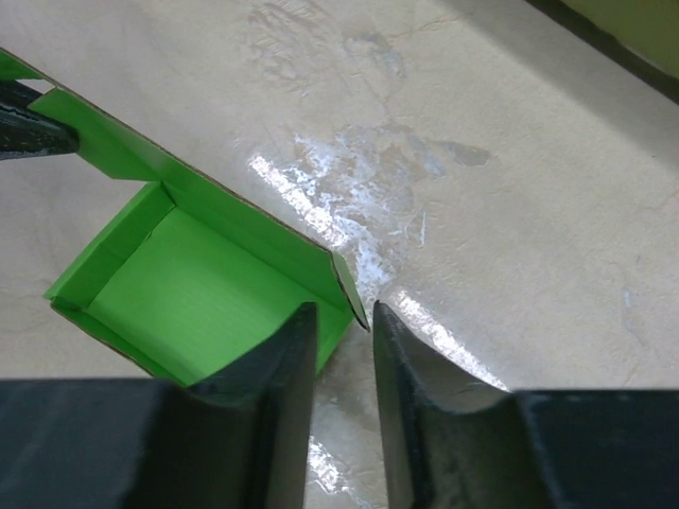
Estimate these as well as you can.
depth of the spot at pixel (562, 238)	0.230 meters
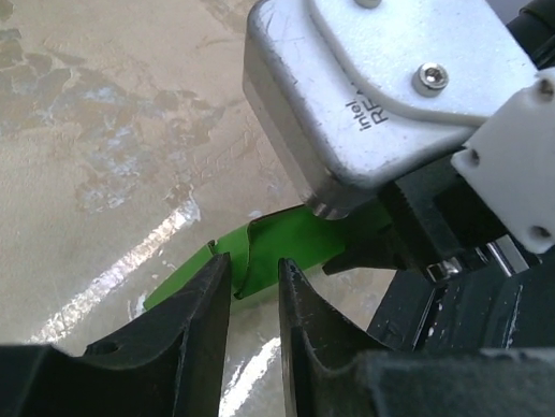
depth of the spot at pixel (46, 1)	0.295 meters
